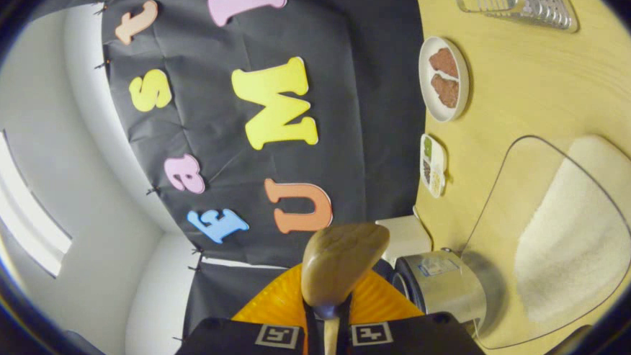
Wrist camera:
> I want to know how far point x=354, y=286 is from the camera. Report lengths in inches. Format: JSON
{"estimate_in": 3.5}
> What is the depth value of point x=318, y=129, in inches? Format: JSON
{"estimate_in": 31.4}
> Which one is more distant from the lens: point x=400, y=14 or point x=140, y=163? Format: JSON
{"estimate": "point x=140, y=163"}
